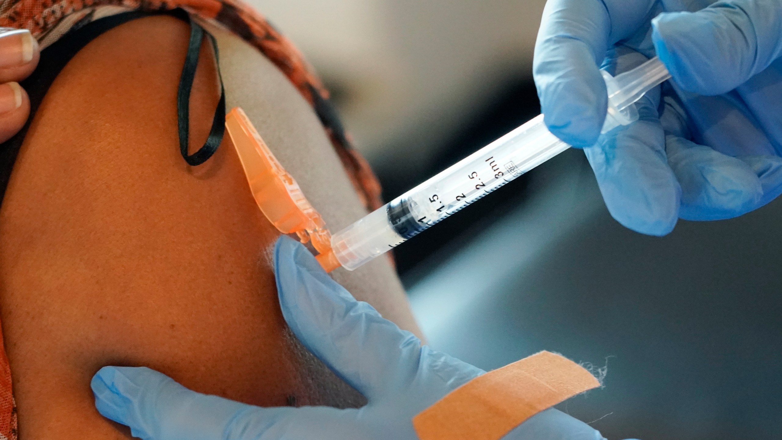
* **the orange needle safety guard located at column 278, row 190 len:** 1.9 inches
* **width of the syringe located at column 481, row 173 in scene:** 0.4 inches
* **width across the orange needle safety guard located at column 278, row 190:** 0.4 inches
